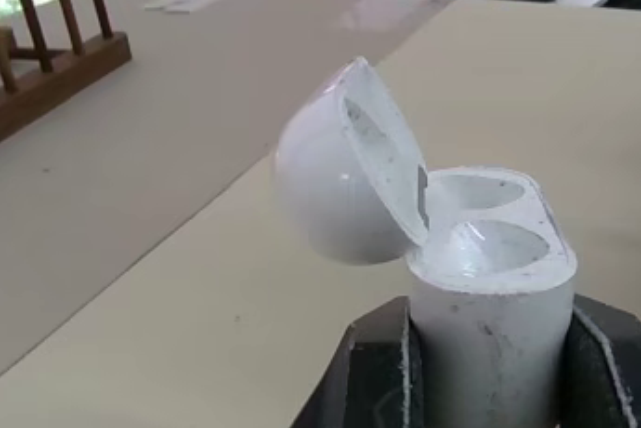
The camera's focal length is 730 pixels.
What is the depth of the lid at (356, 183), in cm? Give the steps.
True span ≈ 2.1 cm
Edge pixels: (309, 101), (398, 257)
Apparent span = √((398 - 309)² + (257 - 101)²) = 180 px
Depth = focal length · true span / apparent span = 730 · 2.1 / 180 = 8.5 cm
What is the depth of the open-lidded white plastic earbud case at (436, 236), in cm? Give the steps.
True span ≈ 4.9 cm
Edge pixels: (335, 77), (554, 421)
Apparent span = √((554 - 335)² + (421 - 77)²) = 408 px
Depth = focal length · true span / apparent span = 730 · 4.9 / 408 = 8.8 cm
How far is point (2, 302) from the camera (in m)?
0.296
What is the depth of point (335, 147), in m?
0.082
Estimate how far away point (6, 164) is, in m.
0.401
